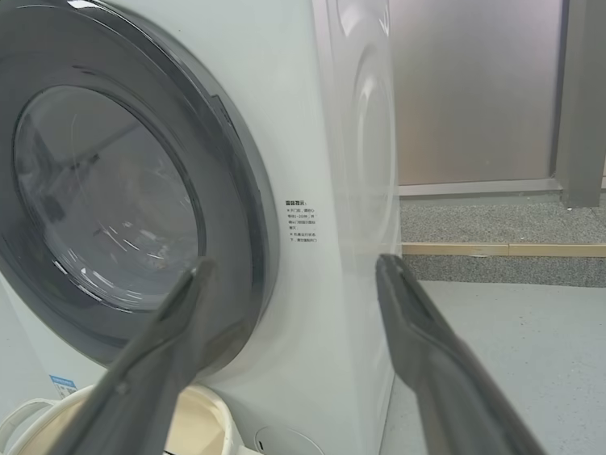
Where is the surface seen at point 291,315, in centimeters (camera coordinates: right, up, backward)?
(-1.4, -10.5, -48.0)

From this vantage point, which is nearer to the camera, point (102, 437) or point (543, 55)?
point (102, 437)

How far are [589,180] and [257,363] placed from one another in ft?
3.621

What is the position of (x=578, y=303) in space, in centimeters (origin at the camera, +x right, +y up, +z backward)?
(65.7, -18.1, -94.9)

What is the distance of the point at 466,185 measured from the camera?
130.3 centimetres

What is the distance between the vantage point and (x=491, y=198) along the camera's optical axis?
4.266 feet

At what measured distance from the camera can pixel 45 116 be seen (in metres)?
0.510

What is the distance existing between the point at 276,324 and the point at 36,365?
2.926ft

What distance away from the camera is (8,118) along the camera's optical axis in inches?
19.95

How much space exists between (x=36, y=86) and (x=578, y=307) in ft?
3.737

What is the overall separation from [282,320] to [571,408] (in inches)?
22.68

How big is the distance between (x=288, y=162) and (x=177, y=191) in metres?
0.177

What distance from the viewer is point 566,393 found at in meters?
0.727

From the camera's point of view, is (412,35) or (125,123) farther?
(412,35)

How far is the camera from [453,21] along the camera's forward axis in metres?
1.163

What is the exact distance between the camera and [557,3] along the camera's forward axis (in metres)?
1.079

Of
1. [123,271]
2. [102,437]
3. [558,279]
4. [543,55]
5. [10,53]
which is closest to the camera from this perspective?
[102,437]

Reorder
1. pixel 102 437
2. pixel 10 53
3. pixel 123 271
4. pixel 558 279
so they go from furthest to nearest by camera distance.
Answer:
pixel 558 279, pixel 123 271, pixel 10 53, pixel 102 437

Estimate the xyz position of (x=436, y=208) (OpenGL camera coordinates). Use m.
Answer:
(0.428, 0.060, -1.278)

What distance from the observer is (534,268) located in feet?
3.355

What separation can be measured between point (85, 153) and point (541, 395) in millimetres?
862

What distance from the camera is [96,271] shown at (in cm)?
61.9

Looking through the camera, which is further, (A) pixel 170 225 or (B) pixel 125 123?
(A) pixel 170 225
